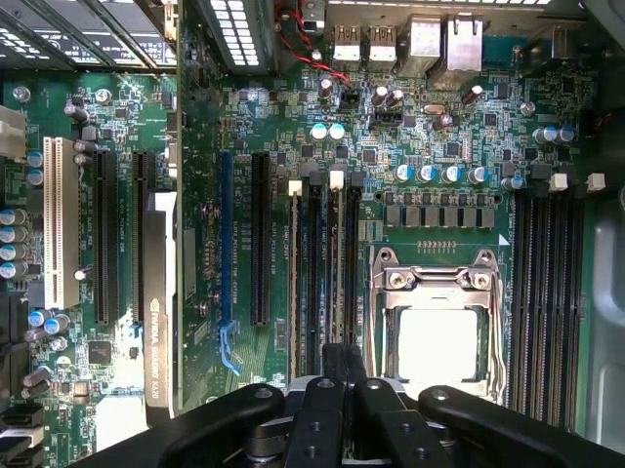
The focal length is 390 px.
Prompt: How far are the point at 16,70 and the point at 128,16 from each other, in m?
Response: 0.096

Prompt: Quick check: how far is the point at 354,278 from the point at 115,267, in m?
Response: 0.127

Prompt: Distance from camera: which is greater, the point at 391,296 or the point at 387,426?
Response: point at 391,296

Prompt: Depth to the point at 354,278, please. Answer in m.
Response: 0.207

Prompt: For this image, determine the depth of the point at 128,16. Answer in m.
Response: 0.149

Prompt: What distance is the point at 353,270 from the camera at, in m?
Response: 0.207

Prompt: Report the point-to-point distance between the point at 387,426 and the point at 353,270. Answer in m.
Response: 0.124

Prompt: Let me know whether the point at 115,267 is farther from the camera than 0.09 m.
Response: yes

